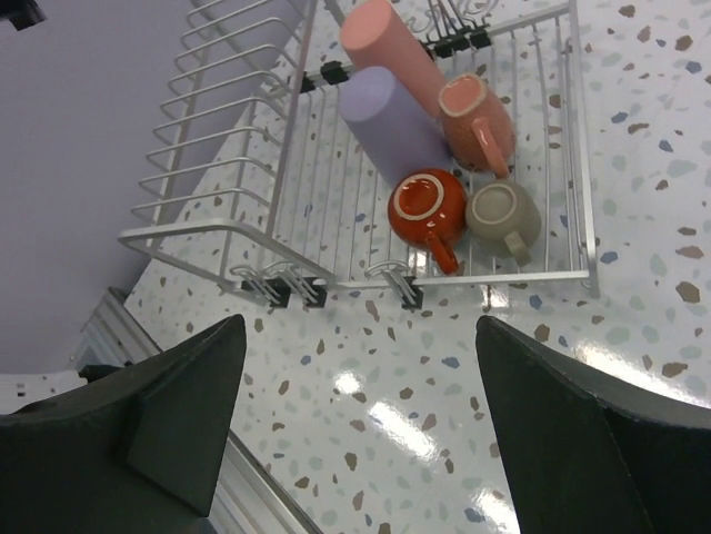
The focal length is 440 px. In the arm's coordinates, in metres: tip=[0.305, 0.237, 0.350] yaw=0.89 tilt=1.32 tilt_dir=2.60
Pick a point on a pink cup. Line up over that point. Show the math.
Pink cup: at (376, 39)
Going straight down, the gripper lands at: (521, 413)
Gap right in the image ≈ -0.060 m
Gap up in the image ≈ 0.333 m
Image right, in the arm's axes = (cos(yaw), sin(yaw)) = (cos(0.89), sin(0.89)) = (0.629, 0.777)
Image up, in the arm's axes = (-sin(yaw), cos(yaw)) = (-0.777, 0.629)
Move = gap right × image right + gap up × image up = -0.060 × (0.629, 0.777) + 0.333 × (-0.777, 0.629) = (-0.296, 0.163) m
Goal = tip + move = (0.305, 0.237) + (-0.296, 0.163) = (0.009, 0.400) m
Distance to move = √((-0.296)² + 0.163²) = 0.338 m
Lined up before moving (within 0.02 m)? 0.338 ≥ 0.02, so no
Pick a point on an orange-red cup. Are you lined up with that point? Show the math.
Orange-red cup: at (428, 203)
Going straight down, the gripper lands at: (521, 413)
Gap right in the image ≈ -0.044 m
Gap up in the image ≈ 0.186 m
Image right, in the arm's axes = (cos(yaw), sin(yaw)) = (cos(0.89), sin(0.89)) = (0.629, 0.777)
Image up, in the arm's axes = (-sin(yaw), cos(yaw)) = (-0.777, 0.629)
Move = gap right × image right + gap up × image up = -0.044 × (0.629, 0.777) + 0.186 × (-0.777, 0.629) = (-0.172, 0.083) m
Goal = tip + move = (0.305, 0.237) + (-0.172, 0.083) = (0.133, 0.320) m
Distance to move = √((-0.172)² + 0.083²) = 0.191 m
Lined up (within 0.02 m)? 0.191 ≥ 0.02, so no
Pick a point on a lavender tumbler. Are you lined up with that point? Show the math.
Lavender tumbler: at (403, 141)
Going straight down, the gripper lands at: (521, 413)
Gap right in the image ≈ -0.056 m
Gap up in the image ≈ 0.244 m
Image right, in the arm's axes = (cos(yaw), sin(yaw)) = (cos(0.89), sin(0.89)) = (0.629, 0.777)
Image up, in the arm's axes = (-sin(yaw), cos(yaw)) = (-0.777, 0.629)
Move = gap right × image right + gap up × image up = -0.056 × (0.629, 0.777) + 0.244 × (-0.777, 0.629) = (-0.225, 0.110) m
Goal = tip + move = (0.305, 0.237) + (-0.225, 0.110) = (0.080, 0.347) m
Distance to move = √((-0.225)² + 0.110²) = 0.250 m
Lined up (within 0.02 m)? 0.250 ≥ 0.02, so no
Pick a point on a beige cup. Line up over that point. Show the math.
Beige cup: at (502, 211)
Going straight down, the gripper lands at: (521, 413)
Gap right in the image ≈ 0.023 m (measured in the arm's xy plane; from this camera angle, the point appears left of the landing spot)
Gap up in the image ≈ 0.161 m
Image right, in the arm's axes = (cos(yaw), sin(yaw)) = (cos(0.89), sin(0.89)) = (0.629, 0.777)
Image up, in the arm's axes = (-sin(yaw), cos(yaw)) = (-0.777, 0.629)
Move = gap right × image right + gap up × image up = 0.023 × (0.629, 0.777) + 0.161 × (-0.777, 0.629) = (-0.111, 0.119) m
Goal = tip + move = (0.305, 0.237) + (-0.111, 0.119) = (0.194, 0.356) m
Distance to move = √((-0.111)² + 0.119²) = 0.163 m
Lined up before moving (within 0.02 m)? 0.163 ≥ 0.02, so no
